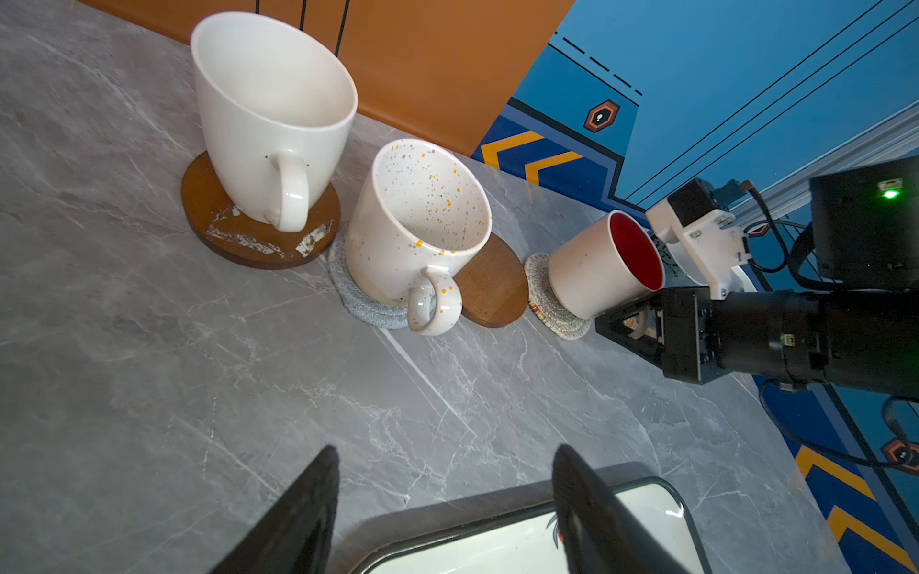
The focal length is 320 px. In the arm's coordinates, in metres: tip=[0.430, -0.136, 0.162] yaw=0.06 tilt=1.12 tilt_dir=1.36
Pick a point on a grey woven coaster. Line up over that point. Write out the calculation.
Grey woven coaster: pixel (566, 325)
Where the gripper would land: (329, 490)
Offset right in the picture ≈ 0.234 m
Offset up in the picture ≈ 0.154 m
Picture right, in the arm's axes = (cos(yaw), sin(yaw)) = (cos(0.06), sin(0.06)) = (0.998, 0.060)
Picture up, in the arm's axes = (-sin(yaw), cos(yaw)) = (-0.060, 0.998)
Move = offset right · picture right + offset up · picture up = 0.234 · (0.998, 0.060) + 0.154 · (-0.060, 0.998) = (0.224, 0.168) m
Goal = tip + move = (0.430, -0.136) + (0.224, 0.168) = (0.654, 0.032) m
Length of the move = √(0.224² + 0.168²) = 0.280 m
Lined up before the move (within 0.02 m)? 0.280 ≥ 0.02, so no
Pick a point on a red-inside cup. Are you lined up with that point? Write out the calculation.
Red-inside cup: pixel (636, 248)
Where the gripper would land: (329, 490)
Offset right in the picture ≈ 0.261 m
Offset up in the picture ≈ 0.210 m
Picture right, in the arm's axes = (cos(yaw), sin(yaw)) = (cos(0.06), sin(0.06)) = (0.998, 0.060)
Picture up, in the arm's axes = (-sin(yaw), cos(yaw)) = (-0.060, 0.998)
Move = offset right · picture right + offset up · picture up = 0.261 · (0.998, 0.060) + 0.210 · (-0.060, 0.998) = (0.248, 0.225) m
Goal = tip + move = (0.430, -0.136) + (0.248, 0.225) = (0.678, 0.089) m
Length of the move = √(0.248² + 0.225²) = 0.335 m
Lined up (within 0.02 m)? 0.335 ≥ 0.02, so no
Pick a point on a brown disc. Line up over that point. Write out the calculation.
Brown disc: pixel (493, 285)
Where the gripper would land: (329, 490)
Offset right in the picture ≈ 0.130 m
Offset up in the picture ≈ 0.172 m
Picture right, in the arm's axes = (cos(yaw), sin(yaw)) = (cos(0.06), sin(0.06)) = (0.998, 0.060)
Picture up, in the arm's axes = (-sin(yaw), cos(yaw)) = (-0.060, 0.998)
Move = offset right · picture right + offset up · picture up = 0.130 · (0.998, 0.060) + 0.172 · (-0.060, 0.998) = (0.119, 0.179) m
Goal = tip + move = (0.430, -0.136) + (0.119, 0.179) = (0.549, 0.043) m
Length of the move = √(0.119² + 0.179²) = 0.215 m
Lined up before the move (within 0.02 m)? 0.215 ≥ 0.02, so no
